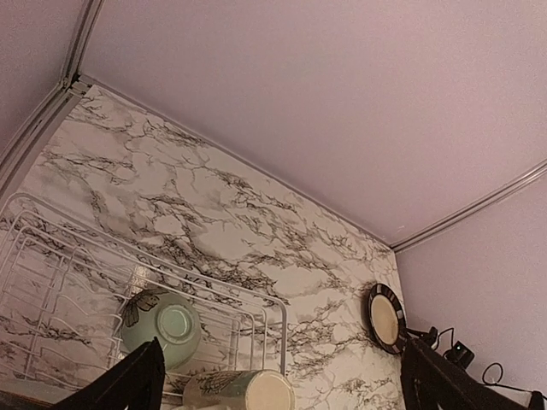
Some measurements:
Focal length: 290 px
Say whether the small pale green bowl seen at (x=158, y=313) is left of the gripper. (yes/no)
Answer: yes
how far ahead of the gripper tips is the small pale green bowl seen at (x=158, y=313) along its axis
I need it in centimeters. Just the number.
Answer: 17.3
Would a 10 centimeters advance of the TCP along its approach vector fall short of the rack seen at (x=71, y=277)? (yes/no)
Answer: yes
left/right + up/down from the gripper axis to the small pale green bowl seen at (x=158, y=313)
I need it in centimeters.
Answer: left by 14.9 and down by 16.0
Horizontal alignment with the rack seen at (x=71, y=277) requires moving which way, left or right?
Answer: left
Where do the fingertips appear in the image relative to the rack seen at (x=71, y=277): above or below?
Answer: below
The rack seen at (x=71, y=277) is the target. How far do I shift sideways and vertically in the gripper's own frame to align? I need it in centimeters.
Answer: left by 29.5 and down by 13.4
